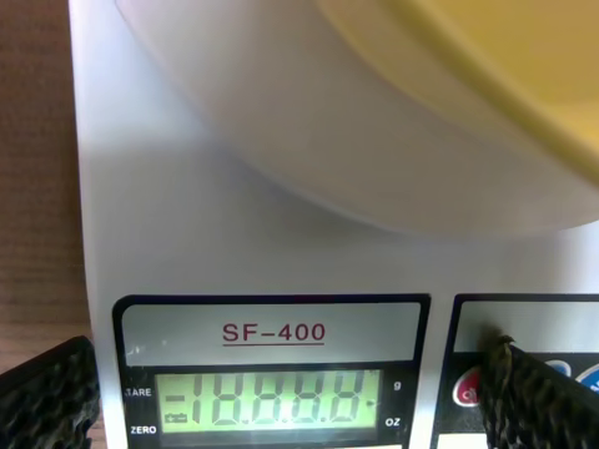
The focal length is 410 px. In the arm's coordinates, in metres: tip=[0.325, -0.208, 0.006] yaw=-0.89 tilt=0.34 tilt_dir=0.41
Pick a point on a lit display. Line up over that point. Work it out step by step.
Lit display: at (283, 399)
Spot straight below the gripper: (293, 368)
Gap right in the image ≈ -0.003 m
Gap up in the image ≈ -0.007 m
Image right, in the arm's axes = (cos(yaw), sin(yaw)) = (cos(-0.89), sin(-0.89)) = (0.629, -0.777)
Image up, in the arm's axes = (-sin(yaw), cos(yaw)) = (0.777, 0.629)
Move = gap right × image right + gap up × image up = -0.003 × (0.629, -0.777) + (-0.007) × (0.777, 0.629) = (-0.007, -0.002) m
New position = tip + move = (0.325, -0.208) + (-0.007, -0.002) = (0.318, -0.210) m
Distance to move = √((-0.007)² + (-0.002)²) = 0.007 m
Already lined up (within 0.02 m)? 0.007 < 0.02, so yes
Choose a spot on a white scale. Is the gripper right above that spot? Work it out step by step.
White scale: at (268, 250)
Spot straight below the gripper: (293, 368)
Gap right in the image ≈ -0.007 m
Gap up in the image ≈ 0.030 m
Image right, in the arm's axes = (cos(yaw), sin(yaw)) = (cos(-0.89), sin(-0.89)) = (0.629, -0.777)
Image up, in the arm's axes = (-sin(yaw), cos(yaw)) = (0.777, 0.629)
Move = gap right × image right + gap up × image up = -0.007 × (0.629, -0.777) + 0.030 × (0.777, 0.629) = (0.019, 0.024) m
New position = tip + move = (0.325, -0.208) + (0.019, 0.024) = (0.344, -0.184) m
Distance to move = √(0.019² + 0.024²) = 0.031 m
Lined up (within 0.02 m)? 0.031 ≥ 0.02, so no
